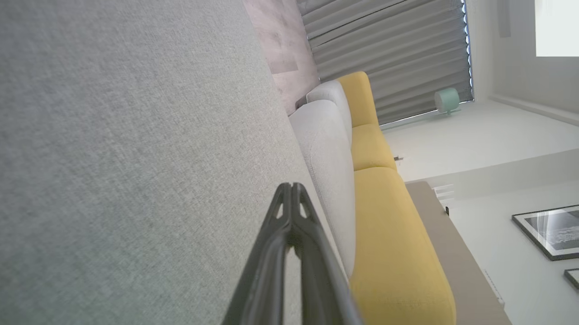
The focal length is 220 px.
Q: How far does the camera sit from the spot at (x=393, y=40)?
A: around 2996 millimetres
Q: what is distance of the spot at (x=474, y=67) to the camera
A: around 2891 millimetres
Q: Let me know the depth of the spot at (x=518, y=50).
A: around 2348 millimetres
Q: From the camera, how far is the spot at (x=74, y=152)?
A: around 101 millimetres
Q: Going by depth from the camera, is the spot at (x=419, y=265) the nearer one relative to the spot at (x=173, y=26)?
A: no
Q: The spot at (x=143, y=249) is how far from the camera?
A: around 121 millimetres
